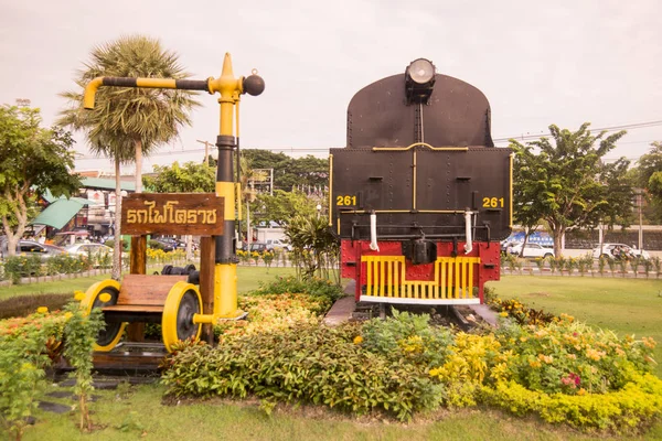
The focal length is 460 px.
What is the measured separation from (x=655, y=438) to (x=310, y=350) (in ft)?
10.8

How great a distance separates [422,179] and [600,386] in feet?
13.8

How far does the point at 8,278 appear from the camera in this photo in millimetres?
15148

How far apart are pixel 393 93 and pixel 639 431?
653 centimetres

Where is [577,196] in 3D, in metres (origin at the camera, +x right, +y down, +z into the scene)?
(13.83, -1.33, 25.94)

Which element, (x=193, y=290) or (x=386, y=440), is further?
(x=193, y=290)

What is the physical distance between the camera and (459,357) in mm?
4883

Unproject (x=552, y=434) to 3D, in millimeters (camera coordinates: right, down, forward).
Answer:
(1947, 1889, 4070)

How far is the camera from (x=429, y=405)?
4449 mm

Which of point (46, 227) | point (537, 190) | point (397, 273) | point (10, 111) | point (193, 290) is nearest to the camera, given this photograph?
point (193, 290)

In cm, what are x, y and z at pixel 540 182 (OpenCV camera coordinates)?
(1159, -211, 2562)

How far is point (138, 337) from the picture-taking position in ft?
21.3

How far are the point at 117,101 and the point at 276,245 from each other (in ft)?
95.6

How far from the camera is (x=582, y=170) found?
2533 cm

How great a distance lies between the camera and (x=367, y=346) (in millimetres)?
5492

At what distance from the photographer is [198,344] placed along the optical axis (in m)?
5.66

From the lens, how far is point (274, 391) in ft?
15.5

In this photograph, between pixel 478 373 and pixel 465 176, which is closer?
pixel 478 373

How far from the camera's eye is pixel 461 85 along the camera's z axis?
884 centimetres

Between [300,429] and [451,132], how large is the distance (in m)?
6.30

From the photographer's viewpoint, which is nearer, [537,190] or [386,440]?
[386,440]

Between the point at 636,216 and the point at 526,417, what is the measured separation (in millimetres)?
56293

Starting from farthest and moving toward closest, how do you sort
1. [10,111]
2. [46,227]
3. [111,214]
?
[111,214] → [46,227] → [10,111]
